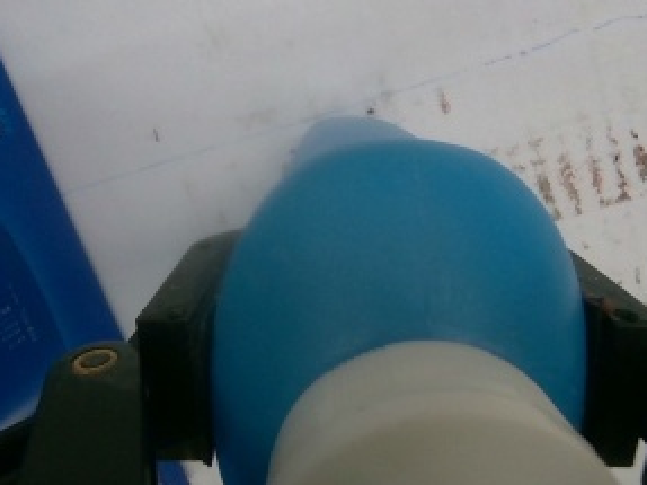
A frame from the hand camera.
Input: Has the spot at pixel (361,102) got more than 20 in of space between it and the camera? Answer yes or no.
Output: No.
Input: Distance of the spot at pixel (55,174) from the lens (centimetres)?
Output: 21.5 cm, roughly.
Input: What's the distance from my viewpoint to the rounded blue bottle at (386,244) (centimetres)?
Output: About 6.8 cm.
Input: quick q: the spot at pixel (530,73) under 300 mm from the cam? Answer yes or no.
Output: Yes.
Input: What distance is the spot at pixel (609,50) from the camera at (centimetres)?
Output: Looks like 20.7 cm.
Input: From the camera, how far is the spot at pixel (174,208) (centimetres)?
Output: Estimated at 22.0 cm.
